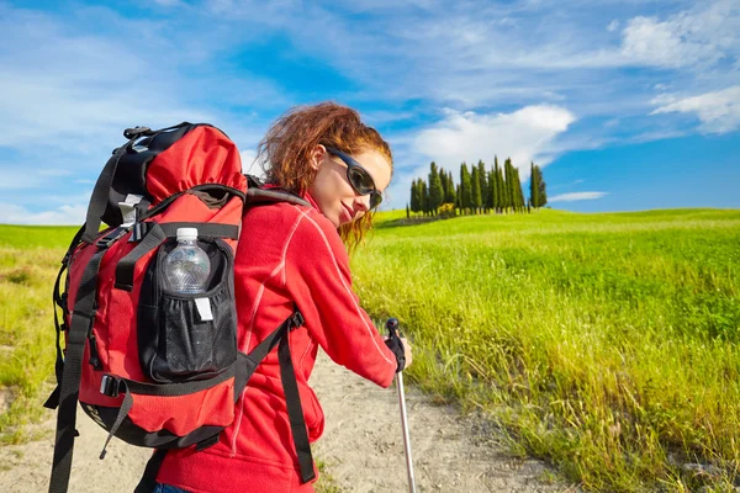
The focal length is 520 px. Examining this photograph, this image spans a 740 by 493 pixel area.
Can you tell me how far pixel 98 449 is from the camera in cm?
463

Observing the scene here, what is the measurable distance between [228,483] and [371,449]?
2.66 m

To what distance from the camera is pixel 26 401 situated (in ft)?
16.9

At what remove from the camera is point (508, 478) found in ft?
11.5

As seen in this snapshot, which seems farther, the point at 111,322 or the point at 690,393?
the point at 690,393

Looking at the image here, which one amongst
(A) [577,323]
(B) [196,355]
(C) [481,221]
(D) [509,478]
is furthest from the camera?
(C) [481,221]

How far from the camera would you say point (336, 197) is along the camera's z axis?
2.07m

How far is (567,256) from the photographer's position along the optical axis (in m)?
11.8

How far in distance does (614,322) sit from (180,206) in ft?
17.3

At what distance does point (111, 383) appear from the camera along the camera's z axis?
4.96 ft

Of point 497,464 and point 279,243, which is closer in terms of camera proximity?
point 279,243

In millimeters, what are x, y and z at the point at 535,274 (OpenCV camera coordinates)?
(2807, 470, 8734)

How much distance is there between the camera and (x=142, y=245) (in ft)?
5.01

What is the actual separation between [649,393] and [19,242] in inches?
1493

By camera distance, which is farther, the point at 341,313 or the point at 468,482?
the point at 468,482

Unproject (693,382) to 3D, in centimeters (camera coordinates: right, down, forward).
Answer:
(241, 101, 384)

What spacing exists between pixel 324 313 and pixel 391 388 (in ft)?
11.9

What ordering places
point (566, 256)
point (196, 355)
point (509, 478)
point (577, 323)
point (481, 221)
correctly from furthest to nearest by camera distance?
point (481, 221)
point (566, 256)
point (577, 323)
point (509, 478)
point (196, 355)

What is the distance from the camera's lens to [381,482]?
3.70 m

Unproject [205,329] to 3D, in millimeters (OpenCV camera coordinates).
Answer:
(-481, 243, 1509)

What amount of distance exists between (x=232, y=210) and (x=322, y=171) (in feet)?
1.65

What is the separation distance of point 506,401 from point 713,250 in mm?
9388

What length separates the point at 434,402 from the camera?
14.9ft
